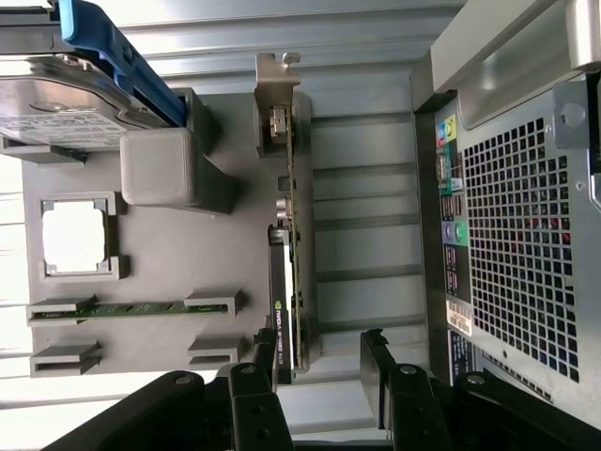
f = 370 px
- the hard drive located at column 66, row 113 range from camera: 178 millimeters
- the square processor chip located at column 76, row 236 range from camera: 262 millimeters
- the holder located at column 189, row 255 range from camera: 281 millimeters
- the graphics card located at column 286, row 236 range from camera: 206 millimeters
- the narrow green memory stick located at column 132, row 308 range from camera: 268 millimeters
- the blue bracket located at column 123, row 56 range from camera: 148 millimeters
